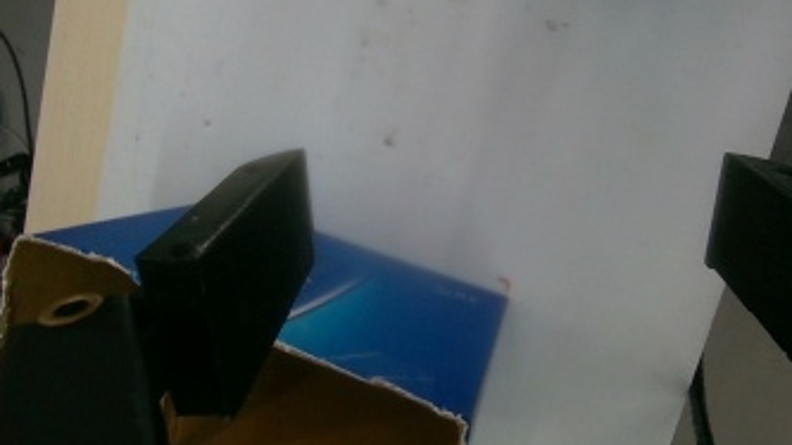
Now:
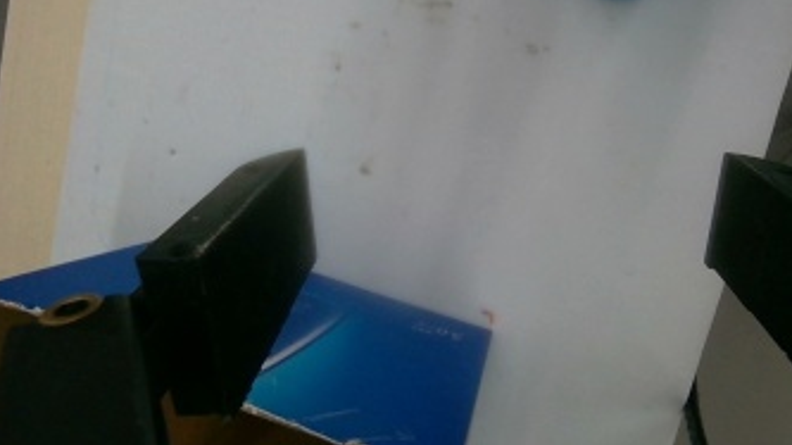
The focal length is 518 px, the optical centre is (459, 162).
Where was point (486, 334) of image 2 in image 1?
[502, 300]
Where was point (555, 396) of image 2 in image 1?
[567, 361]
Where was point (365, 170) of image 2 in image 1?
[389, 141]
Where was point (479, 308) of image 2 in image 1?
[496, 274]
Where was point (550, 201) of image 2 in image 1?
[566, 173]
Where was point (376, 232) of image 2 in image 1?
[399, 201]
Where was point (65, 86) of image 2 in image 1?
[108, 60]
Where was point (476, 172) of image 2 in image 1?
[495, 145]
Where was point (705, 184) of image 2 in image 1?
[717, 159]
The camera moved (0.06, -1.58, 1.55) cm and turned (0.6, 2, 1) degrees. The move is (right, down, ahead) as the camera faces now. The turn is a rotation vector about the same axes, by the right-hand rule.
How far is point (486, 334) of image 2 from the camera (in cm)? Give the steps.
Same point in image 1: (502, 300)
Lens distortion: small
Corrected for the turn = (502, 300) rotated by (-0.6, -2, -1) degrees = (486, 305)
Disparity in y = 305 − 334 = -29 px
Pixels from centre = 305 − 162 = 143 px
Depth = (focal length × move down − pixels from centre × move ahead) / disparity = (518 × (-1.58) − 143 × 1.55) / (-29) = (-818.44 − 221.65) / (-29) = -1040.09 / (-29) = 35.9 cm
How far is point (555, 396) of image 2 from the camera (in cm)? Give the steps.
Same point in image 1: (567, 361)
Lens distortion: small
Corrected for the turn = (567, 361) rotated by (-0.6, -2, -1) degrees = (552, 364)
Disparity in y = 364 − 396 = -32 px
Pixels from centre = 364 − 162 = 202 px
Depth = (focal length × move down − pixels from centre × move ahead) / disparity = (518 × (-1.58) − 202 × 1.55) / (-32) = (-818.44 − 313.1) / (-32) = -1131.54 / (-32) = 35.4 cm
